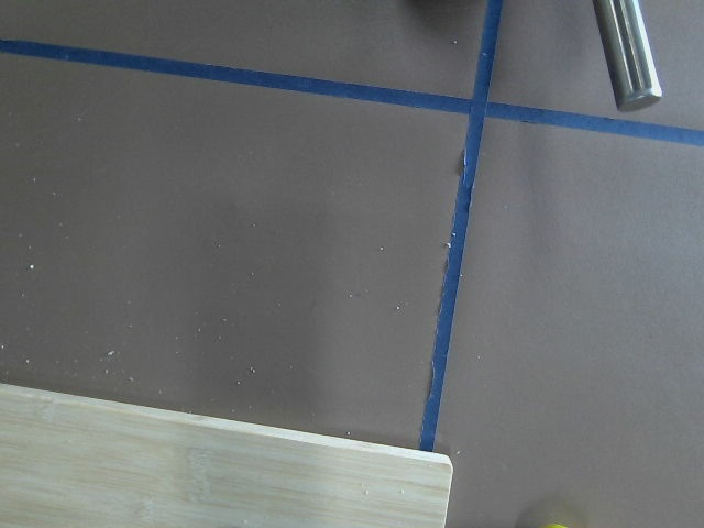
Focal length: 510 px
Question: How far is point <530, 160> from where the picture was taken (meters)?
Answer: 0.348 meters

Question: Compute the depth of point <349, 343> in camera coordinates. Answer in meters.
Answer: 0.357 meters

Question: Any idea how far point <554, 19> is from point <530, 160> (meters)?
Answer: 0.097 meters

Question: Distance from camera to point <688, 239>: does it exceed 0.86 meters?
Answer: no

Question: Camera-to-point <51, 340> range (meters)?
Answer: 0.364 meters

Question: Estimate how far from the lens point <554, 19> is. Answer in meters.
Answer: 0.345 meters

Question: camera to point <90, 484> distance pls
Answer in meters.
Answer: 0.349 meters

